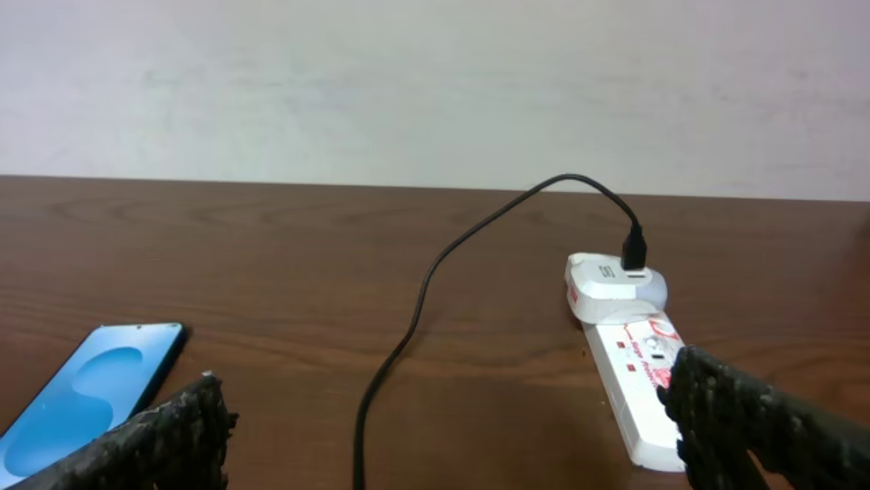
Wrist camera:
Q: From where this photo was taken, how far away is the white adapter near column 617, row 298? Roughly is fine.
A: 324 mm
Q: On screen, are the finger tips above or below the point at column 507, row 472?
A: above
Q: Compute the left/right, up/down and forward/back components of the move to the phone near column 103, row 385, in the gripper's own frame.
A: left 232 mm, down 148 mm and forward 165 mm
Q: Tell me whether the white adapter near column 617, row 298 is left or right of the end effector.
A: right
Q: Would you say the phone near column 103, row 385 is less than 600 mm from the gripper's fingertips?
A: yes
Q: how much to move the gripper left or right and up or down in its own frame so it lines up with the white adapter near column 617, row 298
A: right 136 mm and down 101 mm
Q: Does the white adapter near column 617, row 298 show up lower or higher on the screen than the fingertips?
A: higher
